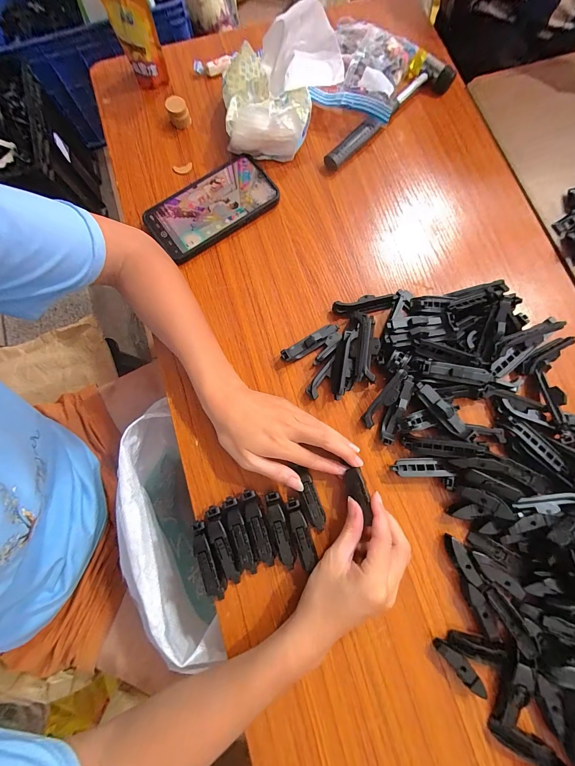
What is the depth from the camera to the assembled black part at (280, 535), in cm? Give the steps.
Opposite edges: (269, 492), (288, 570)
Physical size across the line of sight ≈ 7.9 cm
Size in pixels = √((288 − 269)² + (570 − 492)²) = 80 px
Focal length ≈ 300 px
Depth = focal length × physical size / size in pixels = 300 × 7.9 / 80 = 29.6 cm
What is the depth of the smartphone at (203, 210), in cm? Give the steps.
Opposite edges: (157, 242), (266, 174)
Physical size across the line of sight ≈ 16.2 cm
Size in pixels = √((266 − 157)² + (242 − 174)²) = 128 px
Depth = focal length × physical size / size in pixels = 300 × 16.2 / 128 = 38.0 cm
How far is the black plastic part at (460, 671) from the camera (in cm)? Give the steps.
Opposite edges: (437, 638), (486, 698)
Physical size across the line of sight ≈ 7.2 cm
Size in pixels = √((486 − 437)² + (698 − 638)²) = 77 px
Depth = focal length × physical size / size in pixels = 300 × 7.2 / 77 = 28.1 cm
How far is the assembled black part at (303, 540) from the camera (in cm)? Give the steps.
Opposite edges: (291, 498), (311, 572)
Physical size across the line of sight ≈ 7.7 cm
Size in pixels = √((311 − 291)² + (572 − 498)²) = 77 px
Depth = focal length × physical size / size in pixels = 300 × 7.7 / 77 = 30.0 cm
